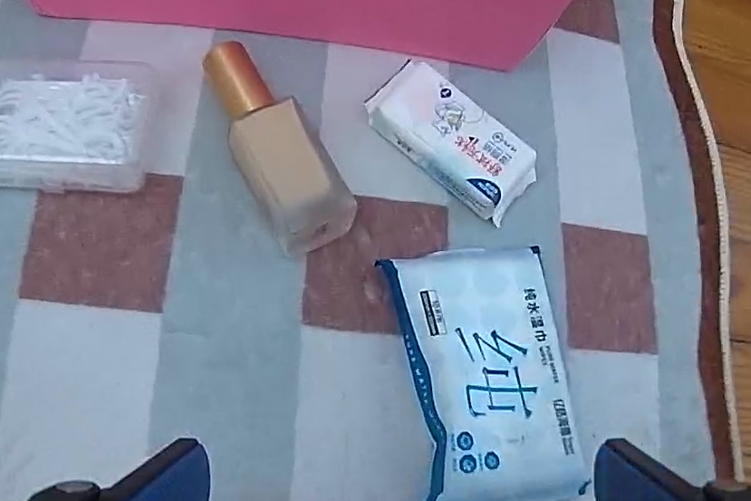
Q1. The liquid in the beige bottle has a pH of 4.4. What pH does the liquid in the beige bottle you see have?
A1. The liquid in the beige bottle has a pH of 4.4.

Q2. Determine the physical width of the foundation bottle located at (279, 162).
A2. 3.9 cm.

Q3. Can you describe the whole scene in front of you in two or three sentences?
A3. I see a soft rug with a pattern of grey, white and reddish-brown blocks, with wooden flooring showing at its right edge. On it are a clear plastic case of small white items, a beige bottle with a golden-brown cap, a small white pack with red printing, and a larger pale blue and white pack of wipes. Something pink sits along the top edge, and the two tips of my gripper show at the bottom corners.

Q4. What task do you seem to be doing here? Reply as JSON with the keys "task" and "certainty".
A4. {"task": "possibly picking up or sorting small items on a rug", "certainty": "low"}

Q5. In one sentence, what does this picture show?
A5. It shows several small personal care items, including a beige bottle and two soft packs, lying on a patterned rug beneath my gripper.

